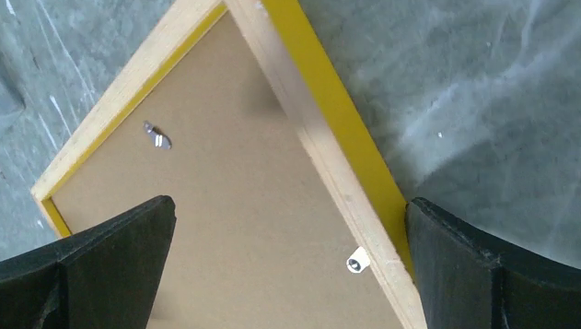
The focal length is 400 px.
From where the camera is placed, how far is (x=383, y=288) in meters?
0.156

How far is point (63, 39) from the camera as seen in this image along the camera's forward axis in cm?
26.8

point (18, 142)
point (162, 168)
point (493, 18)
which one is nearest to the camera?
point (493, 18)

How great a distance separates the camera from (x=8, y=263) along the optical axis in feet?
0.285

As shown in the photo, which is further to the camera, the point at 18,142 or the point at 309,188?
the point at 18,142

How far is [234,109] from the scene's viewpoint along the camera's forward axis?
18.3 centimetres

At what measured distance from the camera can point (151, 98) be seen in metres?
0.222

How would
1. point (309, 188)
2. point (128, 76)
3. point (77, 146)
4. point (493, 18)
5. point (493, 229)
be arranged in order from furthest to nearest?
point (77, 146) > point (128, 76) > point (309, 188) > point (493, 229) > point (493, 18)

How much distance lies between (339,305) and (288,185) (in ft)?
0.204

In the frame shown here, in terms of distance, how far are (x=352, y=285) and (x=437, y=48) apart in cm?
10.6

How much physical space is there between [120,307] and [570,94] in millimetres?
137

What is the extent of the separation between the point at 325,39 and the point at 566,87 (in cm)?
8.1

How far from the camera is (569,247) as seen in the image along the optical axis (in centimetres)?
12.5

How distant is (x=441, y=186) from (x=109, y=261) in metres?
0.110

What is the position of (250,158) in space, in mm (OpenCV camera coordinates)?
(-18, -3, 188)

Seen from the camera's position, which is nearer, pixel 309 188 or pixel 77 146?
pixel 309 188

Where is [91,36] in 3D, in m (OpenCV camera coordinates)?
(-0.122, -0.078, 0.246)

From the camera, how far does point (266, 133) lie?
17.5 cm

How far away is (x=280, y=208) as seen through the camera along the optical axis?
0.619ft

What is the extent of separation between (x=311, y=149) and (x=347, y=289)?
0.070 m

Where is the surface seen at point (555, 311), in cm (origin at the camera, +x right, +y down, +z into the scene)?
(4.0, 2.2, 5.9)

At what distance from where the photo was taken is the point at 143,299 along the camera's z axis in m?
0.124

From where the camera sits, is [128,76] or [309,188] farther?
[128,76]
